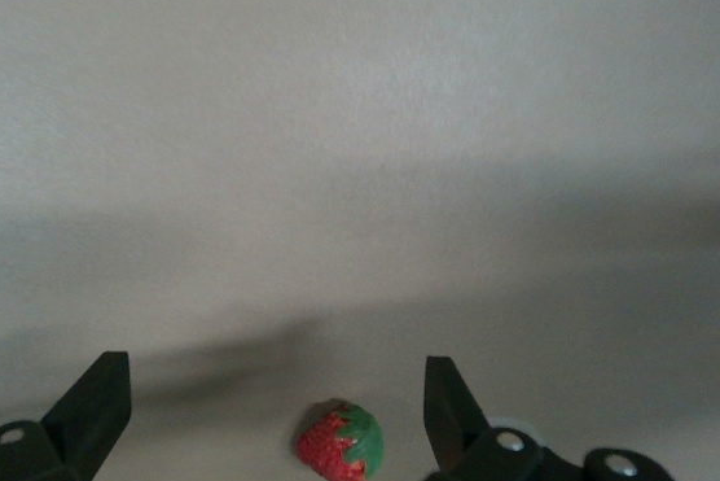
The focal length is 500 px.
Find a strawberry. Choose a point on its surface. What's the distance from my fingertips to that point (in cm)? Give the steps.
Where the fingertips would meet: pixel (278, 384), depth ≈ 16.4 cm
Strawberry: pixel (341, 447), depth ≈ 20.3 cm
Forward = object depth - fingertip depth = 20.3 - 16.4 = 3.9 cm
Right of the fingertips ≈ 2.3 cm
Down from the fingertips ≈ 4.0 cm
Distance = √(forward² + right² + down²) = √(3.9² + 2.3² + 4.0²) = 6.0 cm
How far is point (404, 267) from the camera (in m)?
0.228
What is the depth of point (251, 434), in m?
0.222
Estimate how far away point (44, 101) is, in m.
0.200
